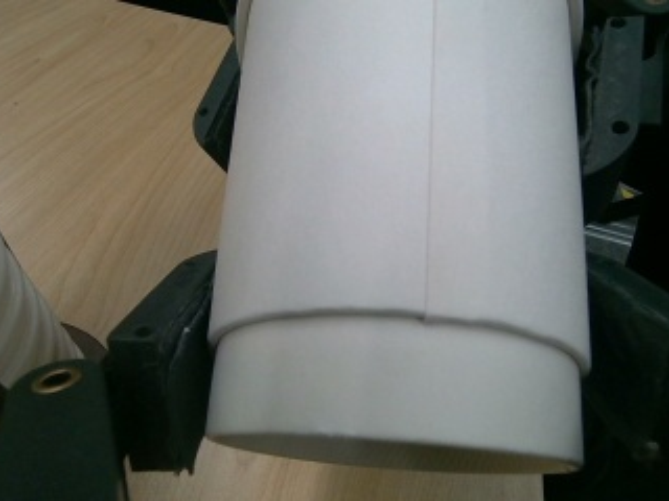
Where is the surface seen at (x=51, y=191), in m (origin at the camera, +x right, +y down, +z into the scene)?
(-0.178, -0.038, 0.289)

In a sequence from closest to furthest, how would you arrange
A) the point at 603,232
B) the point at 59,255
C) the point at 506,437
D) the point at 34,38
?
the point at 506,437 < the point at 59,255 < the point at 34,38 < the point at 603,232

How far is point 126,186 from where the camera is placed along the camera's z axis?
0.30 meters

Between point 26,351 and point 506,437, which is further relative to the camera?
point 26,351

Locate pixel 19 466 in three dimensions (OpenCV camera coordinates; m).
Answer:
(-0.035, 0.024, 0.051)

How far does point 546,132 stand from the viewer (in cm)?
6.8

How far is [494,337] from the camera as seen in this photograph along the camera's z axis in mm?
57

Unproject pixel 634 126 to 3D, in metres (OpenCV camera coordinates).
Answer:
(0.059, -0.025, 0.087)

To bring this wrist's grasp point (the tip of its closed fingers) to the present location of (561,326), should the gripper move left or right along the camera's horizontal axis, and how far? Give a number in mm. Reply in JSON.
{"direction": "right", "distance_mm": 19}

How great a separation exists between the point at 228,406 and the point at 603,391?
65mm

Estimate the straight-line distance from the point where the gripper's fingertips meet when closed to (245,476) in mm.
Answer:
127

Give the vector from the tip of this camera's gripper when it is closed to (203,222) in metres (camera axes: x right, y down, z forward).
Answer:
(-0.094, -0.025, 0.172)

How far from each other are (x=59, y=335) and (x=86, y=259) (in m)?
0.10

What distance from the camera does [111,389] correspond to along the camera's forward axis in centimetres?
6.8

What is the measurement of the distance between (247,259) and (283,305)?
0.01 meters

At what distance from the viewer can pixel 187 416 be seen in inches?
2.90

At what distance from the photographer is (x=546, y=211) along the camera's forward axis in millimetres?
65

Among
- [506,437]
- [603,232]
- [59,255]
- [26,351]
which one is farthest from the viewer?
[603,232]

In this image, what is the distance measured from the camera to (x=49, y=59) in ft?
1.27

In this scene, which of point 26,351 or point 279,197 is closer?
point 279,197

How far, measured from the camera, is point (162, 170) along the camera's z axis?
1.027ft

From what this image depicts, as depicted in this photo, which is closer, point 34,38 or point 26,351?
point 26,351

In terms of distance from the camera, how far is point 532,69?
2.72 inches

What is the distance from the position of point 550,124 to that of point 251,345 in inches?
2.20

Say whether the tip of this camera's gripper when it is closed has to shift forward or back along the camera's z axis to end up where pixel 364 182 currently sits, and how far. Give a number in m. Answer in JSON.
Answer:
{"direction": "back", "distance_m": 0.050}
